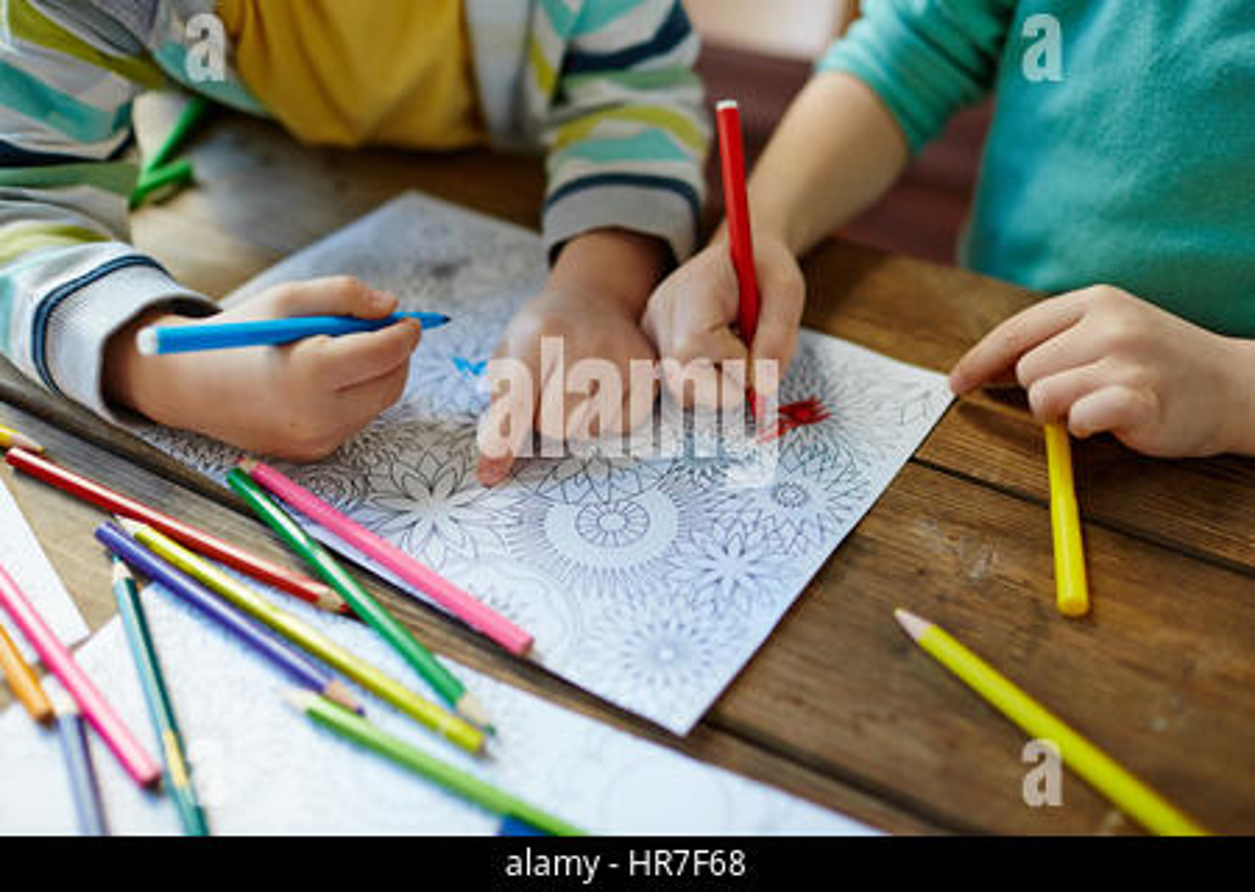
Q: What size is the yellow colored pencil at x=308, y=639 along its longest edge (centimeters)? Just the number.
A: 16.9
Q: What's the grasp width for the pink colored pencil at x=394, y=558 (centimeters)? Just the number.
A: 0.8
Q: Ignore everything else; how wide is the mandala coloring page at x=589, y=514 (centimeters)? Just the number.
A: 18.7
